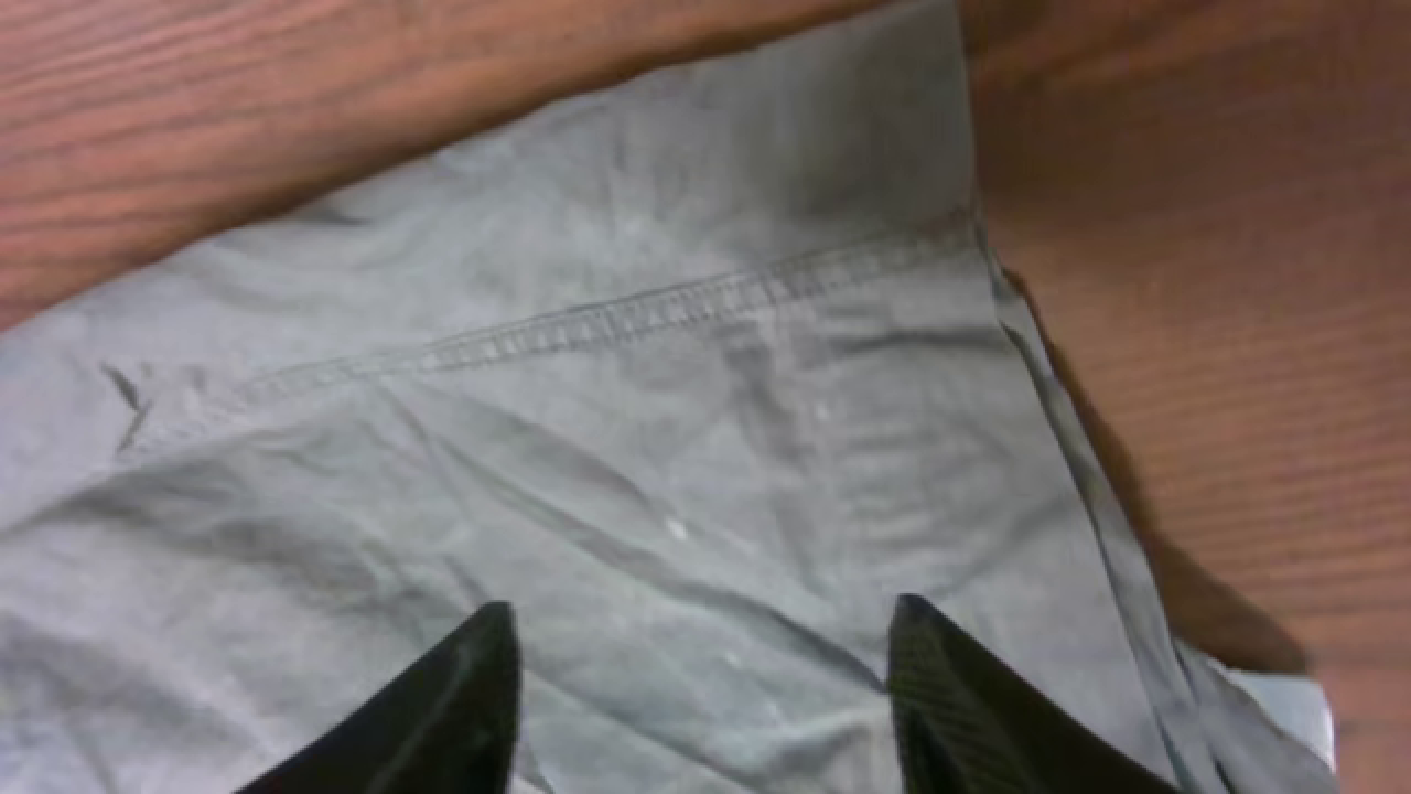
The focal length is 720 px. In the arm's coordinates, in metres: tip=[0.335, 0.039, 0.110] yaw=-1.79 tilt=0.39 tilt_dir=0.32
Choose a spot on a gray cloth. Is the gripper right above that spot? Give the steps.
Gray cloth: pixel (614, 378)
Where the gripper would land: (784, 473)
Gap right in the picture ~ -0.053 m
Gap up in the picture ~ 0.026 m
Picture right, in the arm's axes = (cos(yaw), sin(yaw)) = (cos(-1.79), sin(-1.79)) = (-0.217, -0.976)
Picture up, in the arm's axes = (-sin(yaw), cos(yaw)) = (0.976, -0.217)
Move = gap right * picture right + gap up * picture up = -0.053 * (-0.217, -0.976) + 0.026 * (0.976, -0.217) = (0.037, 0.046) m
Target = tip + move = (0.335, 0.039) + (0.037, 0.046) = (0.372, 0.085) m
Length of the move = sqrt(0.037**2 + 0.046**2) = 0.059 m
Lined up (within 0.02 m)? 0.059 >= 0.02, so no
